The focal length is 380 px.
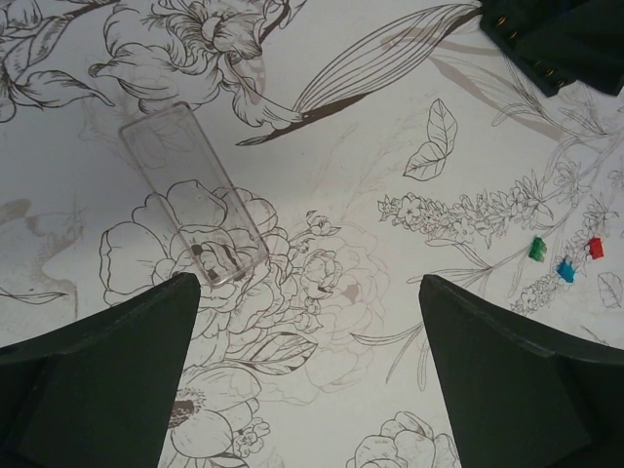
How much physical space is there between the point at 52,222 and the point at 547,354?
0.697ft

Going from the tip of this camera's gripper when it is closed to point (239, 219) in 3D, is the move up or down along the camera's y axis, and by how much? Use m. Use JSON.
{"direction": "up", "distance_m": 0.027}

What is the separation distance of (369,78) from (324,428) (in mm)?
236

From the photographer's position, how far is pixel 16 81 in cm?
18.2

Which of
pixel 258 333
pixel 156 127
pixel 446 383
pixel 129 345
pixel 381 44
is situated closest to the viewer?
pixel 129 345

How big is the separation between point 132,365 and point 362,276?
18.2 centimetres

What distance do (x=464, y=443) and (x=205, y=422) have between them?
0.163 meters

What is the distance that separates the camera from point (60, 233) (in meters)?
0.190

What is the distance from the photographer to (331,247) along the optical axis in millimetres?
250

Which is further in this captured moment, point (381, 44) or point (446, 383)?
point (381, 44)

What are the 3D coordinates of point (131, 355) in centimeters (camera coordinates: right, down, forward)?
(-4.6, 3.0, 9.5)

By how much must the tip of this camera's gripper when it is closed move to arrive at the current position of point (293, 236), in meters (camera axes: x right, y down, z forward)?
(-0.005, -0.017, 0.090)

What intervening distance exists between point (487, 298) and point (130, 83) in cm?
29.2

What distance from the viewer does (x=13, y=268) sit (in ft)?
0.601

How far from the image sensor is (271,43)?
23.1 cm

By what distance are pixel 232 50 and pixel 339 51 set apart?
0.234 ft

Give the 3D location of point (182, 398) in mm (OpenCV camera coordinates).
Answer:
(-74, 93, 216)

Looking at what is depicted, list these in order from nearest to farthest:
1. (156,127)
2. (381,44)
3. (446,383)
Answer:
(446,383), (156,127), (381,44)

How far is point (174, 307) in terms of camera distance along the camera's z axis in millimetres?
124

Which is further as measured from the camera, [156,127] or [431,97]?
[431,97]

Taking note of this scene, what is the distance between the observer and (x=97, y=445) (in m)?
0.081

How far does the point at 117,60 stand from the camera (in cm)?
19.8

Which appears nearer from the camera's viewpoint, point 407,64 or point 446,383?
point 446,383

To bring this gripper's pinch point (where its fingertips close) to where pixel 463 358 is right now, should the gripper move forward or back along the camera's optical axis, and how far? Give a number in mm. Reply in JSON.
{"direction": "back", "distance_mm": 41}

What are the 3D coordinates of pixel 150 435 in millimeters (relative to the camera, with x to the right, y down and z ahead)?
(-46, 56, 107)

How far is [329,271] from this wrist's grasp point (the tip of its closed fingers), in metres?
0.102

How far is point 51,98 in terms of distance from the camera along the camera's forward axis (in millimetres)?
187
